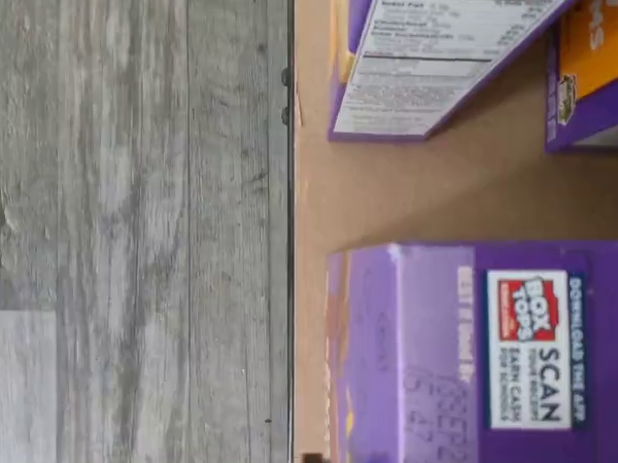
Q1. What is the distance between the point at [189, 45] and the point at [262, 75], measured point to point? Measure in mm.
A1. approx. 46 mm

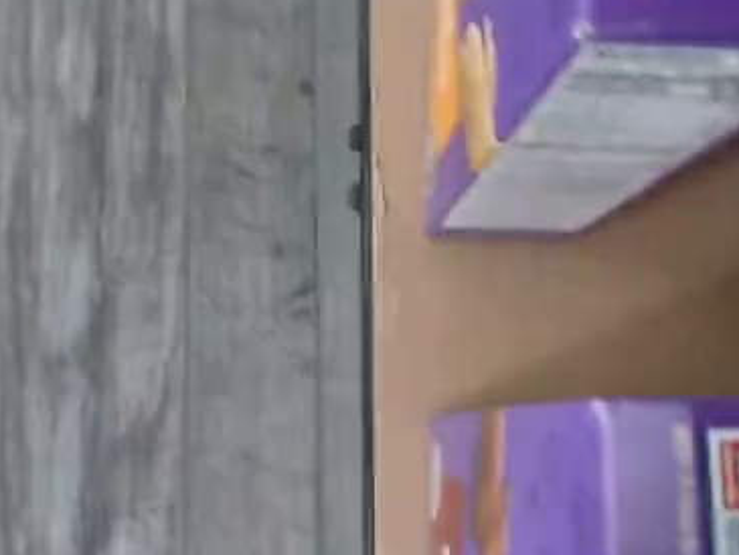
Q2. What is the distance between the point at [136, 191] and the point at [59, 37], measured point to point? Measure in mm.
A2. approx. 64 mm

